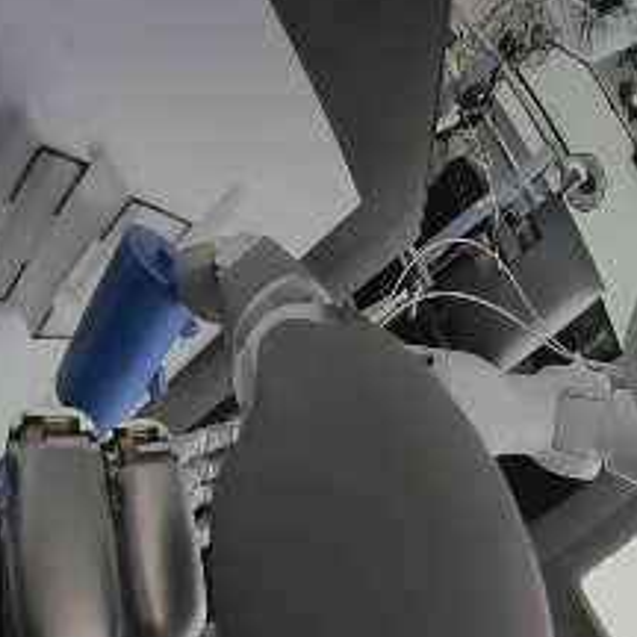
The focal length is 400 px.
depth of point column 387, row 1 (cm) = 16.6
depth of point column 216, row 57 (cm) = 12.5
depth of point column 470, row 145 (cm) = 150.0
